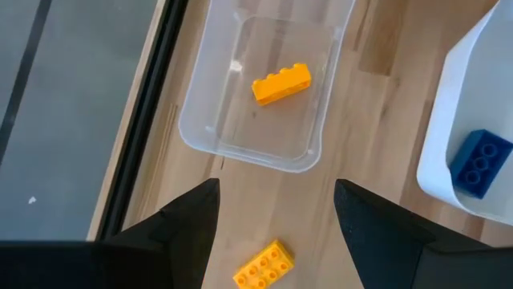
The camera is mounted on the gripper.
fingertips—the yellow block seen at [263, 266] distance? A rough figure will do. Say it as you would aloud.
eight inches

Please estimate how far the blue block seen at [481, 160] lies ahead of the gripper tips along its pointing axis. A rough figure will do. Say it as you would aloud.
six inches

With respect to the gripper, is the blue block seen at [481, 160] located on the left or on the right?
right

